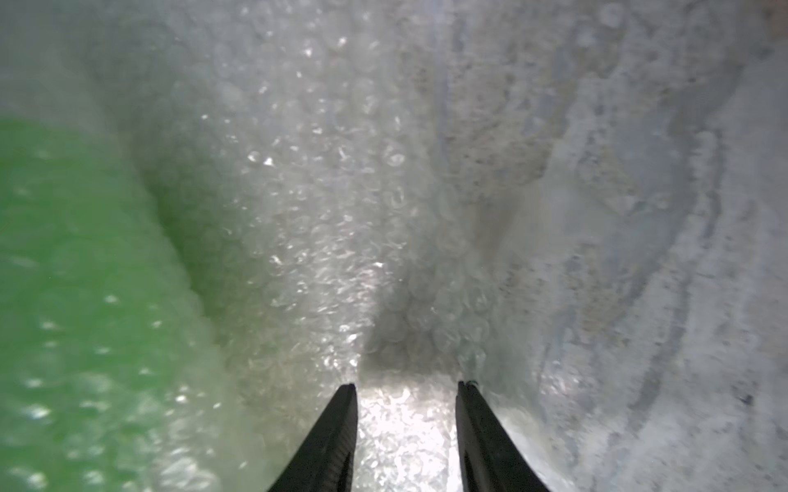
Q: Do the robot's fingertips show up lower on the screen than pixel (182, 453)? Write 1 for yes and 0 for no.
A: 0
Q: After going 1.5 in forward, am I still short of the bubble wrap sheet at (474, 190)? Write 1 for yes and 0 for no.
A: 0
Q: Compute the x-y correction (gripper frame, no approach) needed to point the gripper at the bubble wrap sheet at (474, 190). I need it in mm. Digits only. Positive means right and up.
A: [+23, +63]
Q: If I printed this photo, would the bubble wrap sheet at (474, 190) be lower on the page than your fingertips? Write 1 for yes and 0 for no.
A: 0
